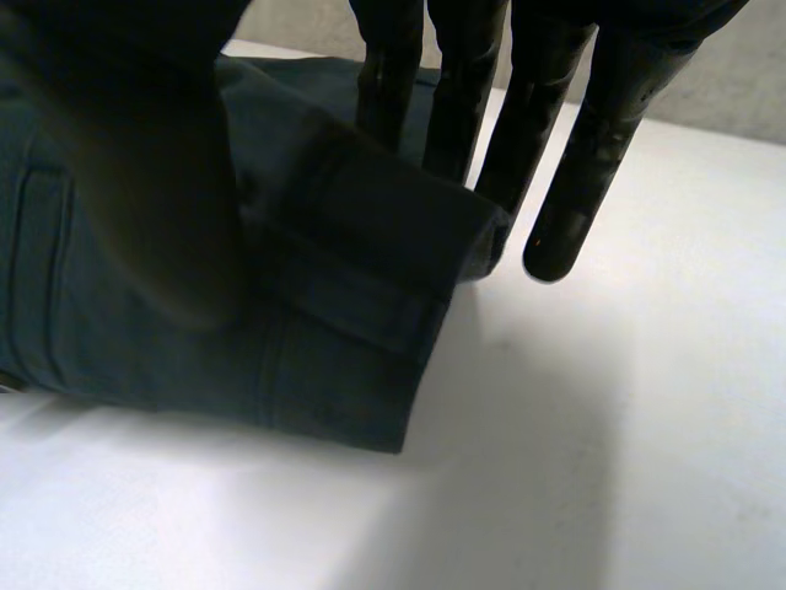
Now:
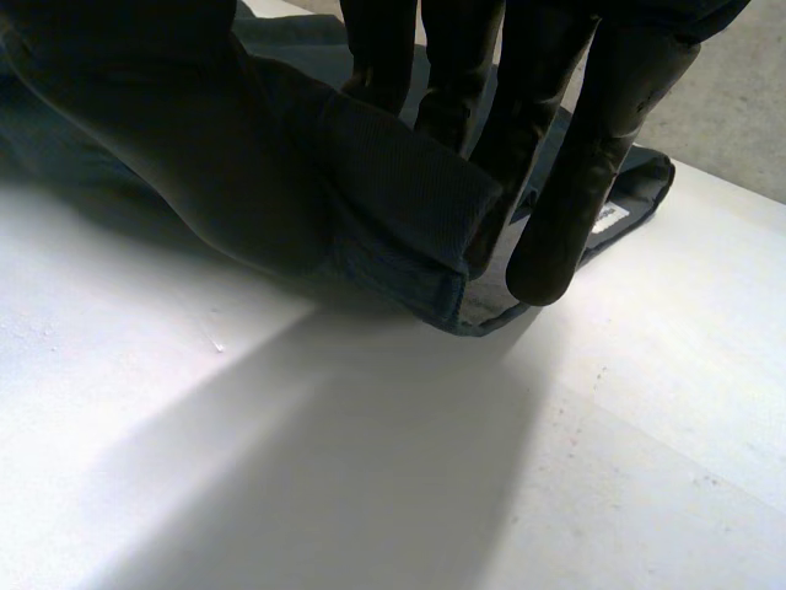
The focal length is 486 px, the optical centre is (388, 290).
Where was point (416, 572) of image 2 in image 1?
out of view
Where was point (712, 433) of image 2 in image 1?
[759, 453]
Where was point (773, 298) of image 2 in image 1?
out of view
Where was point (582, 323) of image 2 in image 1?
[604, 346]
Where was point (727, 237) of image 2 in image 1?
[770, 213]
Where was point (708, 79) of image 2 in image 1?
[727, 41]
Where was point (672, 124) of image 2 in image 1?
[696, 95]
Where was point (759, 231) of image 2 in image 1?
out of view
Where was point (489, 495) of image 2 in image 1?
[507, 561]
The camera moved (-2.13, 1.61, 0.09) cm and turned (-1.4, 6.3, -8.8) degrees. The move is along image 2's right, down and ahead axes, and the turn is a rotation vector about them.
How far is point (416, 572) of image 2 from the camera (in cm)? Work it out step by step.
In image 1: out of view, so can't triangulate
Estimated depth ≈ 11.1 cm
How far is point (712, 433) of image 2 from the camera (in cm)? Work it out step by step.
In image 1: (759, 453)
Lens distortion: small
Corrected for the turn = (759, 453) rotated by (1.4, -6.3, 8.8) degrees = (653, 476)
Shift in x = 653 - 712 = -59 px
Pixels from centre = 653 - 388 = 265 px
Depth = (focal length · move right - pixels from centre · move ahead) / shift = (486 · (-2.13) - 265 · 0.09) / (-59) = (-1035.18 - 23.85) / (-59) = -1059.03 / (-59) = 17.9 cm
